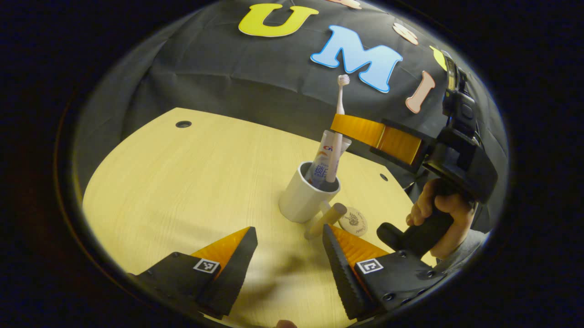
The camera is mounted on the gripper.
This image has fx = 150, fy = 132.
the depth at the small round light-coloured coaster at (353, 221)? Use m. Round it.

0.32 meters.

depth from camera for pixel (226, 109)
Use m. Round it.

0.46 meters.

Where along the depth axis is pixel (393, 200), counting from the camera? Use m. Round it.

0.48 meters.

What's the z-distance of pixel (364, 187) from the camera? Use m. Round it.

0.47 meters.

Estimate how far pixel (393, 200) lies from the pale wooden desktop at (182, 182) in the physical scene. Use m. Round it.

0.70 meters.

If I'm looking through this camera, how far away is the white ceramic cup at (305, 200)? Use m. Round it.

0.22 meters.

From where this photo was taken, how far away is pixel (204, 126)? Use m. Round it.

0.40 meters.

